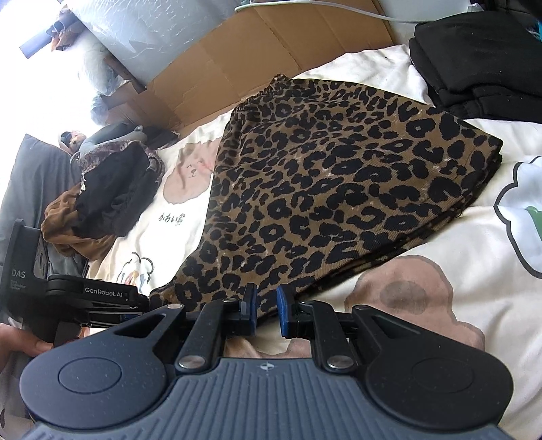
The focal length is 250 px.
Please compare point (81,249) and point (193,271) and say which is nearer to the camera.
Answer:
point (193,271)
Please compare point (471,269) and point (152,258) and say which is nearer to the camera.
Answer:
point (471,269)
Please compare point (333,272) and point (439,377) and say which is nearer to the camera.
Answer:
point (439,377)
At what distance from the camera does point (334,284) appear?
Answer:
188 millimeters
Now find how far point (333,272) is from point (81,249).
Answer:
652 millimeters
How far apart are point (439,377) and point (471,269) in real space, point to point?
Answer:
131 millimeters
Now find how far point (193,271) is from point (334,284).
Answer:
160 millimeters
